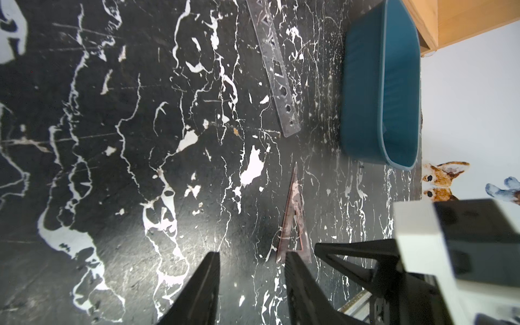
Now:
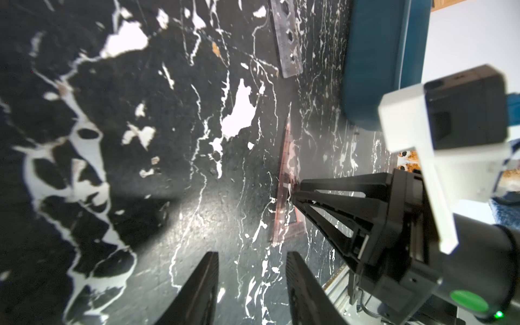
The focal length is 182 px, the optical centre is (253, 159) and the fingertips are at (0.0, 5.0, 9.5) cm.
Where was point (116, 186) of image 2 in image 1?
[180, 221]
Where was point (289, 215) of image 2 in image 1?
[296, 241]
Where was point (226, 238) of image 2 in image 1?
[245, 257]
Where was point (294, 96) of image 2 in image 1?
[295, 148]
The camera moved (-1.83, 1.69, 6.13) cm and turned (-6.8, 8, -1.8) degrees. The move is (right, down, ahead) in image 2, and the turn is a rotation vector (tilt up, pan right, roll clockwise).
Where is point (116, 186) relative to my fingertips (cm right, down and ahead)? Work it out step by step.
Same point in image 1: (180, 221)
Lens distortion: small
Without the rotation = (180, 221) rotated by (6.8, -8, 1.8) degrees = (150, 198)
Parallax in x = 150 - 116 = 34 px
Pixels from centre = 150 - 253 = -103 px
Depth = (focal length · move right - pixels from centre · move ahead) / parallax = (182 · (-1.83) - (-103) · 6.13) / 34 = (-333.06 - (-631.39)) / 34 = 298.33 / 34 = 8.8 cm
Right of the camera = (x - centre x) · depth / focal length = (116 - 253) · 8.8 / 182 = -6.6 cm
Down from the camera = (y - centre y) · depth / focal length = (186 - 159) · 8.8 / 182 = 1.3 cm
Offset = (right, down, depth) - fingertips = (-6.6, 1.3, 8.8) - (0.0, 5.0, 9.5) = (-6.6, -3.7, -0.7) cm
Would closing now pinch that exact spot? no
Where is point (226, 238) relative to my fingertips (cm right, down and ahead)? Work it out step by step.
Same point in image 1: (245, 257)
Lens distortion: small
Without the rotation = (245, 257) rotated by (6.8, -8, 1.8) degrees = (218, 231)
Parallax in x = 218 - 226 = -8 px, too small to triangulate
Depth by eye ≈ 13.7 cm
Right of the camera ≈ -2.0 cm
Down from the camera ≈ 5.6 cm
Offset = (right, down, depth) - fingertips = (-2.0, 5.6, 13.7) - (0.0, 5.0, 9.5) = (-2.0, 0.6, 4.2) cm
Would closing now pinch that exact spot? no
